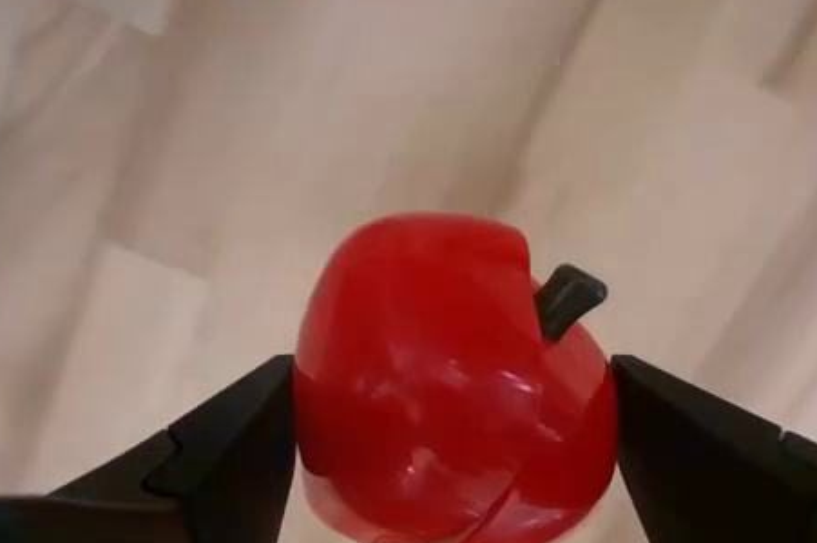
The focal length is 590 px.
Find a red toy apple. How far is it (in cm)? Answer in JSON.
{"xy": [457, 393], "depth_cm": 8.5}
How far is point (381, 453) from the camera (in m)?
0.088
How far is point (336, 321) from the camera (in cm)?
9.2
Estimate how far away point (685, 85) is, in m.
0.223
